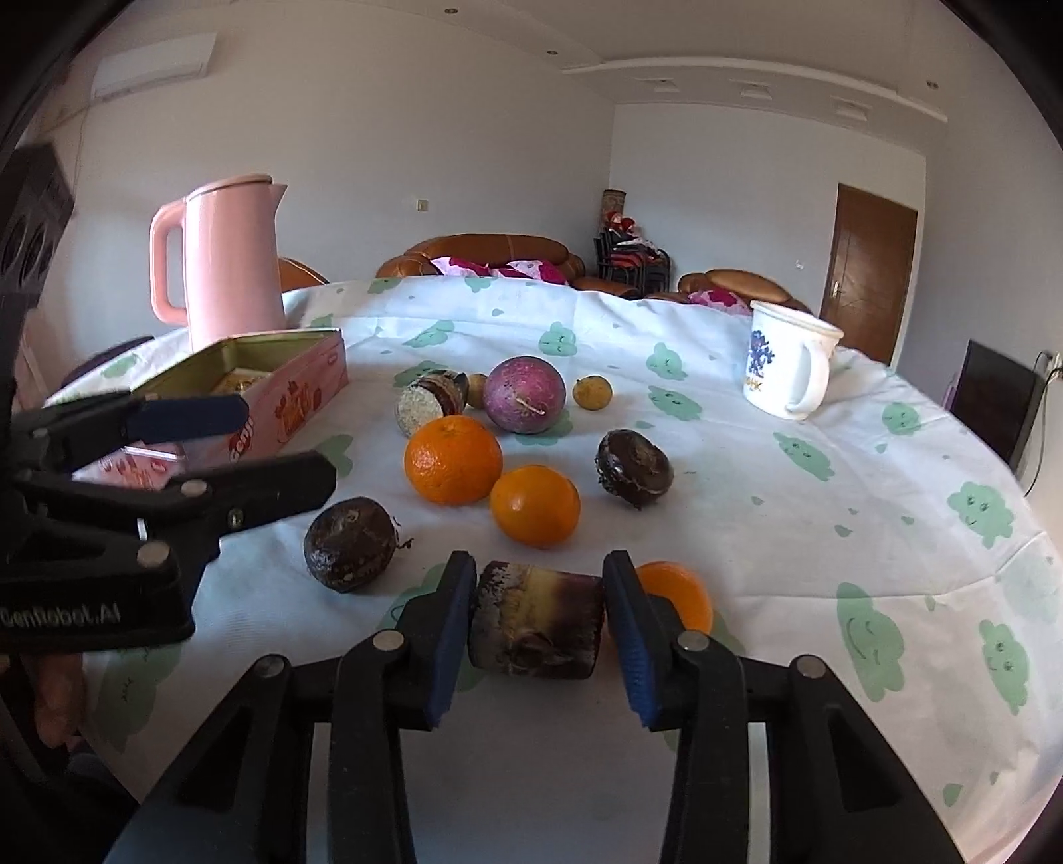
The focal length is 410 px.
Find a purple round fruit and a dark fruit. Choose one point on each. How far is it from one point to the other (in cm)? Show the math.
Purple round fruit: at (525, 388), depth ~ 23.7 cm
Dark fruit: at (632, 466), depth ~ 19.8 cm
Difference in the image plane ~ 7.0 cm
Depth difference = 23.7 - 19.8 = 3.9 cm
Distance = sqrt(difference in the image plane**2 + depth difference**2) = sqrt(7.0**2 + 3.9**2) = 8.0 cm
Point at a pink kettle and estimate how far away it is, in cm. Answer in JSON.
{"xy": [226, 223], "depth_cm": 30.6}
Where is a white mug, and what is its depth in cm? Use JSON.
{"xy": [791, 346], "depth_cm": 29.8}
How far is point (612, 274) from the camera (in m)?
3.804
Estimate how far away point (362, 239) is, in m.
2.313
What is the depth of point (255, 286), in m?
0.370
